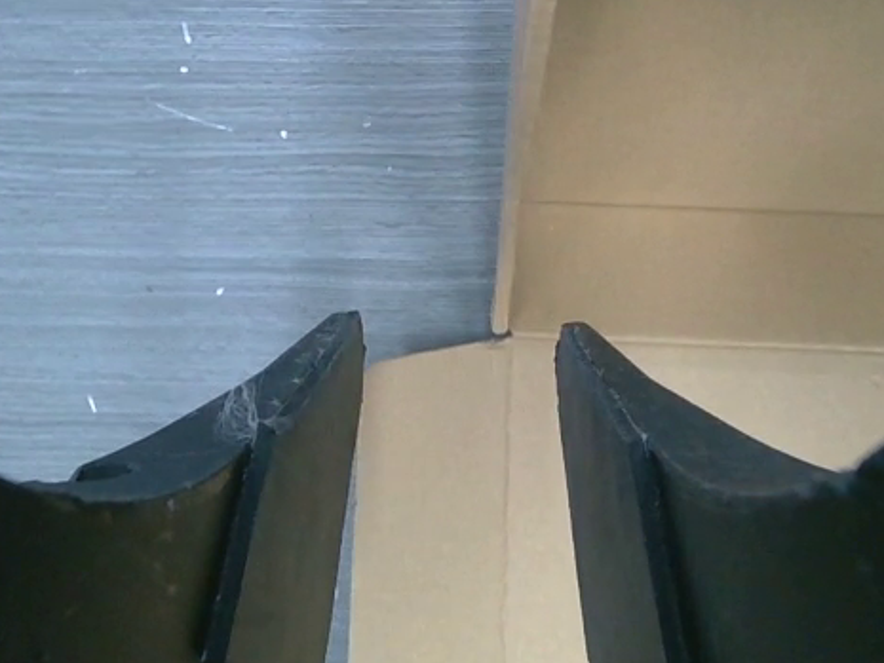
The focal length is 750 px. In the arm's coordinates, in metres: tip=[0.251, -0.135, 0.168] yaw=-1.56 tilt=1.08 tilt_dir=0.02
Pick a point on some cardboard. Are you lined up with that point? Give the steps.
Cardboard: pixel (789, 166)
Going straight down, the gripper lands at: (460, 358)
Gap right in the picture ≈ 0.123 m
Gap up in the picture ≈ 0.070 m
Picture right, in the arm's axes = (cos(yaw), sin(yaw)) = (cos(-1.56), sin(-1.56)) = (0.011, -1.000)
Picture up, in the arm's axes = (-sin(yaw), cos(yaw)) = (1.000, 0.011)
Move = gap right · picture right + gap up · picture up = 0.123 · (0.011, -1.000) + 0.070 · (1.000, 0.011) = (0.071, -0.122) m
New position = tip + move = (0.251, -0.135) + (0.071, -0.122) = (0.322, -0.257) m
Length of the move = √(0.071² + (-0.122)²) = 0.141 m
Lined up (within 0.02 m)? 0.141 ≥ 0.02, so no
